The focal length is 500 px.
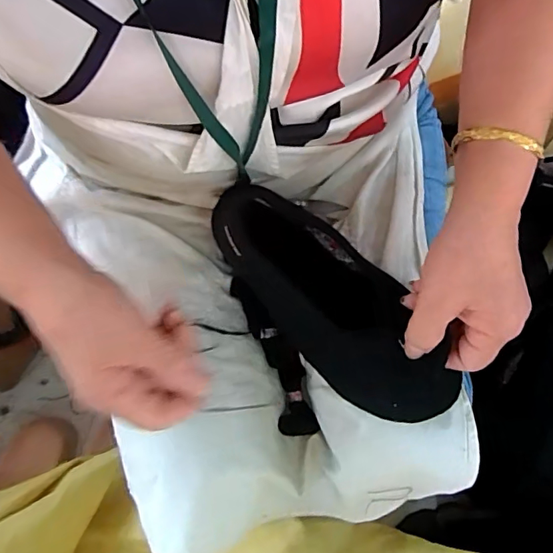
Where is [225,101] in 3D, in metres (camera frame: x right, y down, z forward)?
(-0.024, -0.095, 0.269)

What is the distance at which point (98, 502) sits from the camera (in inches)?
24.04

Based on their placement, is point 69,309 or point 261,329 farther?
point 261,329

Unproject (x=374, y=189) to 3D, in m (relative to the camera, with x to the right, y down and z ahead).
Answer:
(0.089, -0.077, 0.422)

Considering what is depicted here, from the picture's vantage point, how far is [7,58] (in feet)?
0.82

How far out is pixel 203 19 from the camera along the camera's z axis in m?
0.24

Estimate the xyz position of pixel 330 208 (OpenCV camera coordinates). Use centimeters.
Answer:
(5.2, -6.1, 43.1)

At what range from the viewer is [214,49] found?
24.8 cm

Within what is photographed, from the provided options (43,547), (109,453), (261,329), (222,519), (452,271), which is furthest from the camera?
(109,453)

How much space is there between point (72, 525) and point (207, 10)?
1.816ft

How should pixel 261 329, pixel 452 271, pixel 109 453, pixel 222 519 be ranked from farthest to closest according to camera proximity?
pixel 109 453 > pixel 261 329 > pixel 222 519 > pixel 452 271

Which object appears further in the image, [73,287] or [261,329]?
[261,329]

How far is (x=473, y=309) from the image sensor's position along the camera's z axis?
29.6 cm

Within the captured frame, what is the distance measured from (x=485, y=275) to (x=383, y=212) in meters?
0.15

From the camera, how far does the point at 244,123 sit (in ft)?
0.98

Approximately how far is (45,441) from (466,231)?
2.519 ft

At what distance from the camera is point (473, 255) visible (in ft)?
0.94

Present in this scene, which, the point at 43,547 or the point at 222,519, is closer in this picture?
the point at 222,519

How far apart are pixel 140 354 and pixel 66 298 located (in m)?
0.05

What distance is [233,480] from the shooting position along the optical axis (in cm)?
38.7

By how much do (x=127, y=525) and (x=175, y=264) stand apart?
37.0 cm

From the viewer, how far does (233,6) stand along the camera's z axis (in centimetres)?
22.2

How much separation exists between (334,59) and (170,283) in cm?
23.3
